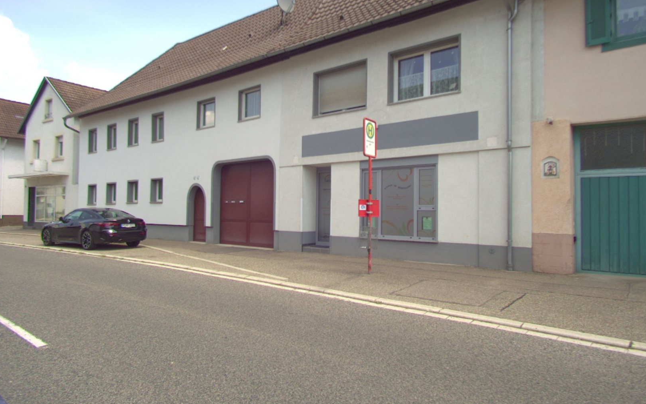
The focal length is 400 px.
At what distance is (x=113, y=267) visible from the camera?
9504 mm

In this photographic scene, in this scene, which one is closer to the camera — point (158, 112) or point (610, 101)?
point (610, 101)

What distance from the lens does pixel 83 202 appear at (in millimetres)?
20288

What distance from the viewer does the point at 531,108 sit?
849cm

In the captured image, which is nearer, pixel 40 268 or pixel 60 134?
pixel 40 268

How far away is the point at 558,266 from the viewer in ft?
26.8

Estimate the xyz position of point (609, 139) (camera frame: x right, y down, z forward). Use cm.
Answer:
(561, -120, 811)

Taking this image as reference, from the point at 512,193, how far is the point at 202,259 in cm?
775

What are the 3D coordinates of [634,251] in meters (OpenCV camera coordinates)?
(5.85, 0.91, 7.82)

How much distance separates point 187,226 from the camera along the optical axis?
51.0 feet

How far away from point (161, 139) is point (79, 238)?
554cm

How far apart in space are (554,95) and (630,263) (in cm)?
344

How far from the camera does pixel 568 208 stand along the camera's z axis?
26.7ft

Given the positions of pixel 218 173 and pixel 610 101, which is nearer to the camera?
pixel 610 101

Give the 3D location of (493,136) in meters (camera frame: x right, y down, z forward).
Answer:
(3.72, -1.40, 8.91)

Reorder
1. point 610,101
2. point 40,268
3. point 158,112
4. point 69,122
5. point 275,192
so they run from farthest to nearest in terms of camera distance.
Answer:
1. point 69,122
2. point 158,112
3. point 275,192
4. point 40,268
5. point 610,101

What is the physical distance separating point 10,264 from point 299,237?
7795mm

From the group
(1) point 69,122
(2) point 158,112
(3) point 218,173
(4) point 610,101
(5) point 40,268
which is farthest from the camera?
(1) point 69,122

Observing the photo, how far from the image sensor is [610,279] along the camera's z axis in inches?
302

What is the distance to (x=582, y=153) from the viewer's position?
8348mm

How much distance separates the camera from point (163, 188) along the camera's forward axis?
53.8ft

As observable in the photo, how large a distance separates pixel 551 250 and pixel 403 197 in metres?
3.39

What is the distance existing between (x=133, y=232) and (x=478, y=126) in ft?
36.4
